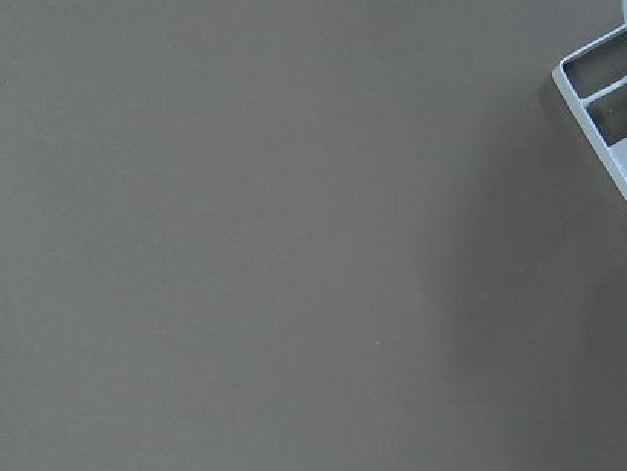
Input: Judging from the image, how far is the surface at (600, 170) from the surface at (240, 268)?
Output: about 0.210 m
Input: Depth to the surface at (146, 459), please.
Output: about 0.388 m
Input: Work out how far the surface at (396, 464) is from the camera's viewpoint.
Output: about 0.383 m
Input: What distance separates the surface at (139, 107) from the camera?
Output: about 0.409 m
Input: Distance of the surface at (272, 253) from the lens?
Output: about 0.398 m
